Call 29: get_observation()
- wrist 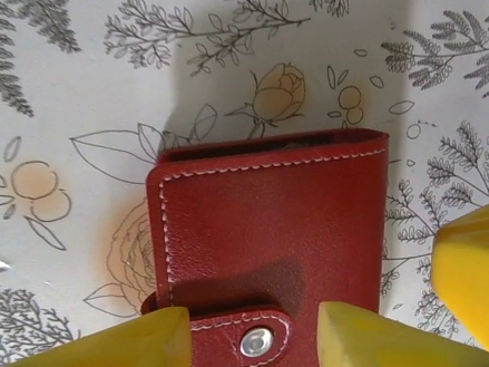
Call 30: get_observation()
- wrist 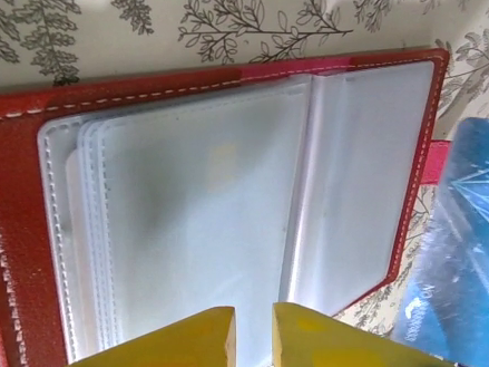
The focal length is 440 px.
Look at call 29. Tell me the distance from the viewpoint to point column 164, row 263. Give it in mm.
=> 113
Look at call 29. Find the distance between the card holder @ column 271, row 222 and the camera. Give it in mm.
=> 118
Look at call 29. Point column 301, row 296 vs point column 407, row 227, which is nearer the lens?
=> point column 301, row 296
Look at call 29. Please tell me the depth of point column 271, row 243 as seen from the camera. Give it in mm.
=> 120
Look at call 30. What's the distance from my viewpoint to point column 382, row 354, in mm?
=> 70
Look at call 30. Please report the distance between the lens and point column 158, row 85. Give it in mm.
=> 87
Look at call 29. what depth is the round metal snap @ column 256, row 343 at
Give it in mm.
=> 123
